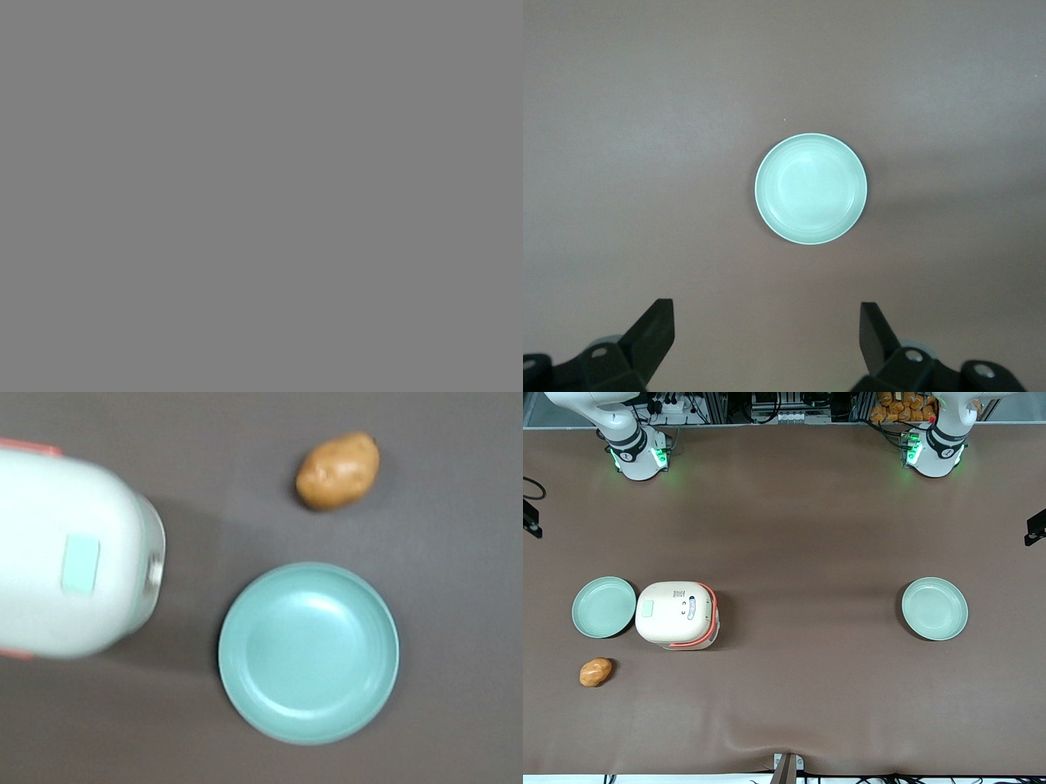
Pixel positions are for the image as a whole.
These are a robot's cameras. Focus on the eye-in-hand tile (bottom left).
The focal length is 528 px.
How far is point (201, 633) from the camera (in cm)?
60.2
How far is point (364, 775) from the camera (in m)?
0.618
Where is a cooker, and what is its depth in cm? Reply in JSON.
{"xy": [25, 554], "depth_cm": 40.8}
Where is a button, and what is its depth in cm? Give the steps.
Location: (78, 561)
Opposite edges: (76, 593), (83, 535)
Size in pixels = √((83 − 76)² + (593 − 535)²) = 58 px
True size ≈ 4.6 cm
Depth = focal length × true size ÷ size in pixels = 528 × 4.6 ÷ 58 = 41.9 cm
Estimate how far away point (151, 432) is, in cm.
57.8
